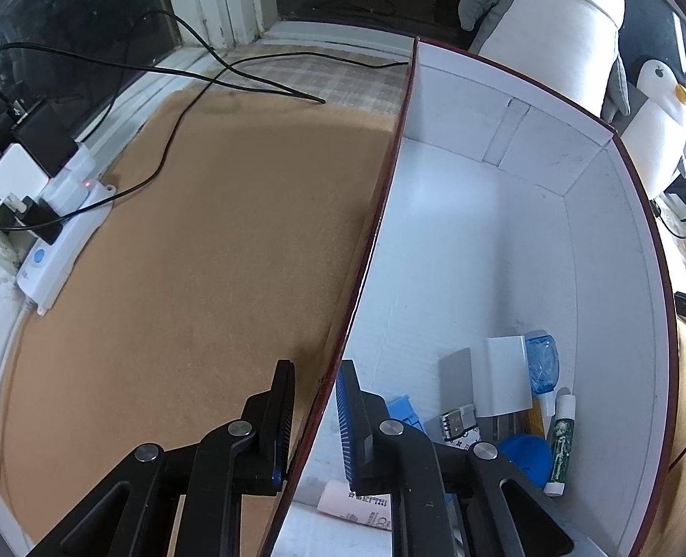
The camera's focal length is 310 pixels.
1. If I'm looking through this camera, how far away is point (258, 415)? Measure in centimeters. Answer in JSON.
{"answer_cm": 8.7}
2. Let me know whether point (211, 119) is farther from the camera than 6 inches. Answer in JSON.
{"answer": true}
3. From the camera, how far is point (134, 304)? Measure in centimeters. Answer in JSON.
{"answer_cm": 18.5}
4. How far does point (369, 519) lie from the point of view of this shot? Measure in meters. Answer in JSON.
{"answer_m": 0.126}
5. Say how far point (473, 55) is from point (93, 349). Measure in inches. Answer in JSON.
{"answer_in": 14.1}
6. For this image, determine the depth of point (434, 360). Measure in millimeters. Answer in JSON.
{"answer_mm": 181}
